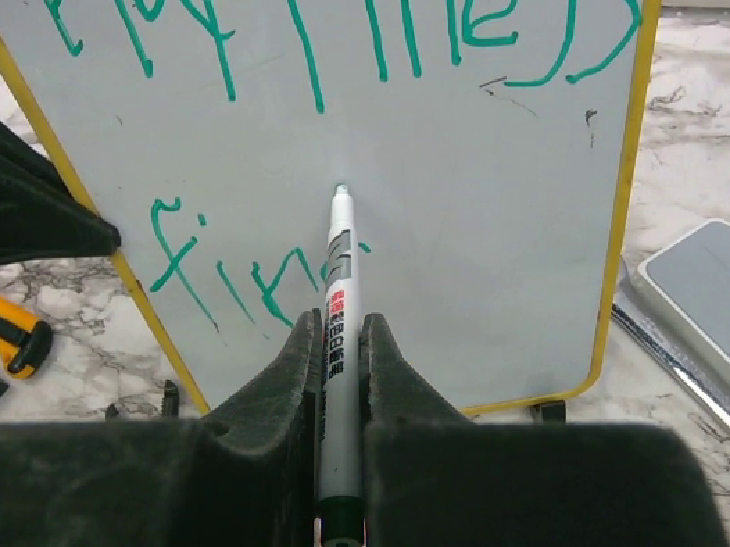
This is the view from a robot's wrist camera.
The white marker near (340, 253) or the surface at (361, 247), farther from camera?
A: the surface at (361, 247)
B: the white marker near (340, 253)
Answer: A
Report the depth value at the surface at (437, 238).
A: 42.7 centimetres
B: 21.5 centimetres
Answer: B
is the surface at (464, 21) more distant from the lens than the surface at (328, 206)
A: No
B: Yes
Answer: A
Determine the distance from the surface at (268, 190) to the white marker near (340, 253).
A: 4.9 centimetres
B: 7.7 centimetres
C: 18.8 centimetres
D: 12.0 centimetres
Answer: A
Tell me the distance from the viewpoint to the surface at (526, 90).
A: 48.8 centimetres
B: 29.2 centimetres
C: 81.6 centimetres
D: 17.5 centimetres
Answer: D
What's the z-distance of the surface at (268, 190) from the camera?
A: 5.4 centimetres
B: 10.4 centimetres
C: 20.0 centimetres
Answer: C
